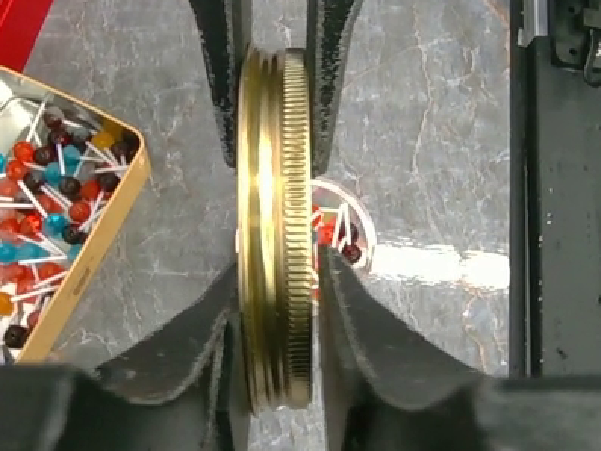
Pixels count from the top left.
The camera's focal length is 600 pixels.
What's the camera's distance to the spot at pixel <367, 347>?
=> 3.4 inches
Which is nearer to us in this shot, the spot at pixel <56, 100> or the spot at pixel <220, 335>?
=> the spot at pixel <220, 335>
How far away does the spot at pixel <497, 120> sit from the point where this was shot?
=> 17.9 inches
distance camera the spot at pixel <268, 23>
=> 17.7 inches
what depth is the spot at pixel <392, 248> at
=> 16.6 inches
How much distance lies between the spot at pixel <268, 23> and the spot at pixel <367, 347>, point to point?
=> 15.9 inches
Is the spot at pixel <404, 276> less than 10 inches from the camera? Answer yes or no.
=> no
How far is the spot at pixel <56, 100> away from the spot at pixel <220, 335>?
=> 13.3 inches
